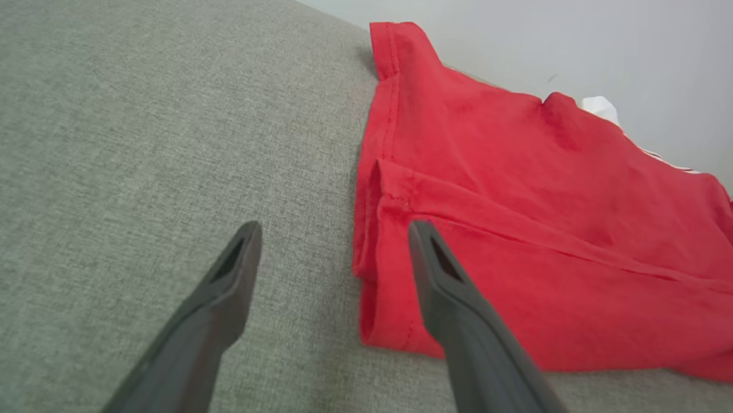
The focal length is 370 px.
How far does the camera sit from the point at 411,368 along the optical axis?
130 millimetres

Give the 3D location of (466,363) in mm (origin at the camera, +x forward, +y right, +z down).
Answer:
(72, 18, 29)

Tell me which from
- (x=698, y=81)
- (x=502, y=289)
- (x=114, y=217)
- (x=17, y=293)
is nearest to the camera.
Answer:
(x=17, y=293)

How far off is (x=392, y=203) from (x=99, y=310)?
4.22 inches

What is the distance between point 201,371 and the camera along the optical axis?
6.5 centimetres

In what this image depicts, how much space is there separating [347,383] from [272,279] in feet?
0.139

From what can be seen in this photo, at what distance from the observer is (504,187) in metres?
0.207

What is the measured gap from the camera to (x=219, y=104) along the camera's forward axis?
0.174 metres

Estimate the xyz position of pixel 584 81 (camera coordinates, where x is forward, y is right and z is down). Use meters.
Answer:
(0.572, 0.322, -0.185)

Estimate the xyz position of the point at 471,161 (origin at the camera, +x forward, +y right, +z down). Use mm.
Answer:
(215, 58, -25)

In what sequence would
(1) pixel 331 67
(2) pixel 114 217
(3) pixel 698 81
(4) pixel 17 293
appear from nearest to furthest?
(4) pixel 17 293 → (2) pixel 114 217 → (1) pixel 331 67 → (3) pixel 698 81

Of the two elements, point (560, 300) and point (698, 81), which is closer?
point (560, 300)

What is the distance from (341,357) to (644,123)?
2.261 ft

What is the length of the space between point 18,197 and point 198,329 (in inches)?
3.88

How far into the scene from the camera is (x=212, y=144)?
0.511ft

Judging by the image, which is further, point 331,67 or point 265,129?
point 331,67

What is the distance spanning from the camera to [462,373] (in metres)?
0.073

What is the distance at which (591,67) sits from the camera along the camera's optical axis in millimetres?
557

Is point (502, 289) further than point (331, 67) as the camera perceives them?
No

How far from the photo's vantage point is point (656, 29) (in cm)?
51.9

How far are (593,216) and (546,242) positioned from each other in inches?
2.59

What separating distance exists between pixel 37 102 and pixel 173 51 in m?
0.075

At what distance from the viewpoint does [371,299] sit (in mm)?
132
